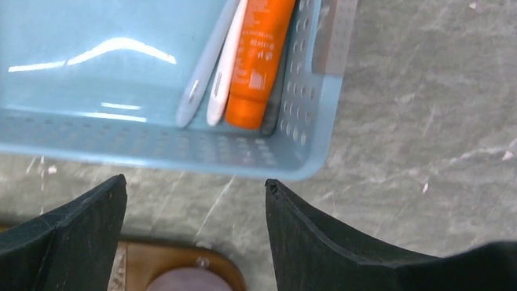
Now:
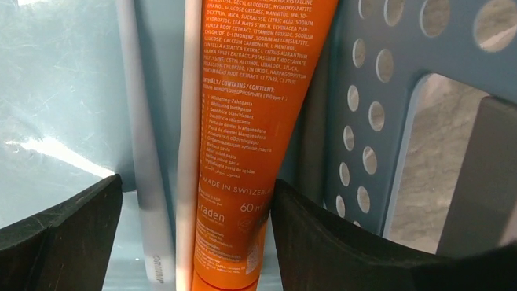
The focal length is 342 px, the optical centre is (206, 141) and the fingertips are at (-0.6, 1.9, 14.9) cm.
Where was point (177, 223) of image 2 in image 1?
[225, 56]
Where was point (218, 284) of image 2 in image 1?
[244, 95]
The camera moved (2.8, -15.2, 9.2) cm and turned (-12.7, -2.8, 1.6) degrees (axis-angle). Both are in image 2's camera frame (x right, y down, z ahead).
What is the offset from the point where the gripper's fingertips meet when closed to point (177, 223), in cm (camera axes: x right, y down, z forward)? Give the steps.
In image 1: (225, 56)
Lens distortion: small
Without the rotation = (225, 56) rotated by (12.7, 2.8, -1.6) degrees = (241, -32)
Parallax in y = -32 − 223 = -255 px
Pixels from centre = -32 − 141 = -173 px
Depth = (focal length × move down − pixels from centre × move ahead) ÷ parallax = (342 × (-15.2) − (-173) × 9.2) ÷ (-255) = (-5198.4 − (-1591.6)) ÷ (-255) = -3606.8 ÷ (-255) = 14.1 cm
Right of the camera = (x − centre x) × depth ÷ focal length = (177 − 206) × 14.1 ÷ 342 = -1.2 cm
Down from the camera = (y − centre y) × depth ÷ focal length = (223 − 141) × 14.1 ÷ 342 = 3.4 cm
From the fingertips = (right, down, depth) − fingertips = (-1.2, 3.4, 14.1) − (-0.6, 1.9, 14.9) = (-0.6, 1.5, -0.8) cm
Would closing now pinch that exact spot? yes
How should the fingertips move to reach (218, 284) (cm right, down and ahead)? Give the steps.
In image 1: (244, 95)
Lens distortion: small
Without the rotation = (244, 95) rotated by (12.7, 2.8, -1.6) degrees = (261, 12)
Parallax in y = 12 − 284 = -272 px
Pixels from centre = 12 − 141 = -129 px
Depth = (focal length × move down − pixels from centre × move ahead) ÷ parallax = (342 × (-15.2) − (-129) × 9.2) ÷ (-272) = (-5198.4 − (-1186.8)) ÷ (-272) = -4011.6 ÷ (-272) = 14.7 cm
Right of the camera = (x − centre x) × depth ÷ focal length = (218 − 206) × 14.7 ÷ 342 = 0.5 cm
Down from the camera = (y − centre y) × depth ÷ focal length = (284 − 141) × 14.7 ÷ 342 = 6.1 cm
From the fingertips = (right, down, depth) − fingertips = (0.5, 6.1, 14.7) − (-0.6, 1.9, 14.9) = (1.1, 4.2, -0.2) cm
Would closing now pinch that exact spot? no
